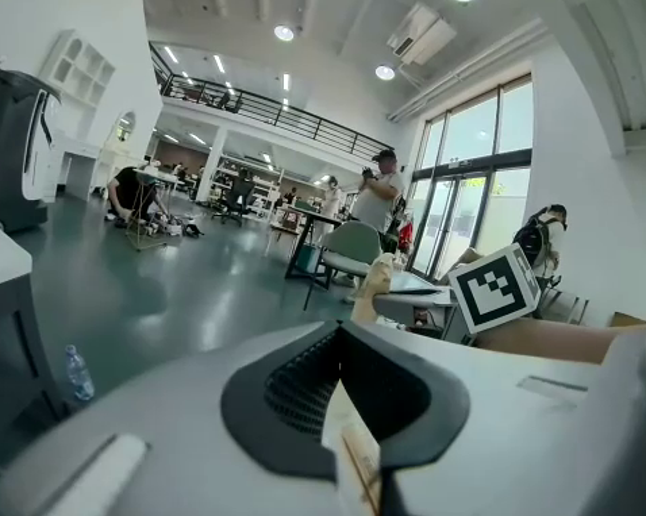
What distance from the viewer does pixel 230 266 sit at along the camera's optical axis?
6.580 feet

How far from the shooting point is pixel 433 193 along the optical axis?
4354mm

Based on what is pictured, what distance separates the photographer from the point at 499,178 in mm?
2681

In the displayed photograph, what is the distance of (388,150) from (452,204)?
8.920ft

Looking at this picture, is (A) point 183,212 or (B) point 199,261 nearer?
(B) point 199,261

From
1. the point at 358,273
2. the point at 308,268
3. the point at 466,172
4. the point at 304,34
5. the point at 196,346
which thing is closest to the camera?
the point at 196,346

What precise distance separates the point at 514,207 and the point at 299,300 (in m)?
3.463

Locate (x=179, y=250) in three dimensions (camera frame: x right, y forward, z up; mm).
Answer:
(-1488, 1906, 31)

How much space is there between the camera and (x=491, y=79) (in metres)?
2.286

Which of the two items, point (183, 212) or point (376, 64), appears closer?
point (183, 212)

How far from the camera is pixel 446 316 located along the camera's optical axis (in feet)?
0.639

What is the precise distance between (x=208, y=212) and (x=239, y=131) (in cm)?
262.5

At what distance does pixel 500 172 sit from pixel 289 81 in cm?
727.6

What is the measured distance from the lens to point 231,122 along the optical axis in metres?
4.836

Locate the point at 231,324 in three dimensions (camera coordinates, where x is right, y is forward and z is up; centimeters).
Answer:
(-54.5, 118.6, -41.2)

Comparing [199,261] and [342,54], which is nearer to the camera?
[199,261]

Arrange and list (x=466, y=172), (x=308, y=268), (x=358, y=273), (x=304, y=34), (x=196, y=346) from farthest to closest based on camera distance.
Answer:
(x=304, y=34)
(x=466, y=172)
(x=308, y=268)
(x=358, y=273)
(x=196, y=346)

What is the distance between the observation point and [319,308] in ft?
5.776

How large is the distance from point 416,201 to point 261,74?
7.415 metres

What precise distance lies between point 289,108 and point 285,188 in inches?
105.29

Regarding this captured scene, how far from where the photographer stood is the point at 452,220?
3720 millimetres

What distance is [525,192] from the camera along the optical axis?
2.212 meters

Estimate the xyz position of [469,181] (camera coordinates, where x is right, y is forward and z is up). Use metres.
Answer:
(2.971, 3.331, 1.457)
